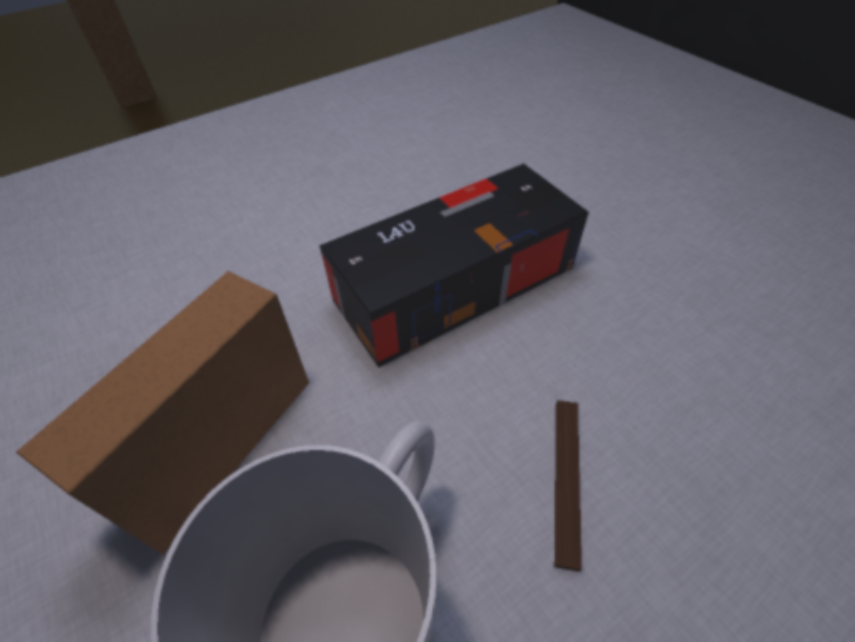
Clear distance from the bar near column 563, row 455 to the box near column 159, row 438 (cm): 15.7
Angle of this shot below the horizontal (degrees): 51
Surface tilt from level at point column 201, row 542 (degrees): 89
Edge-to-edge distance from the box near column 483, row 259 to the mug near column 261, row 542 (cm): 8.1
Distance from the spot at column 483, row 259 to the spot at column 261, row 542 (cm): 19.8
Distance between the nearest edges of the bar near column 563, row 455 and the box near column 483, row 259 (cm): 8.3
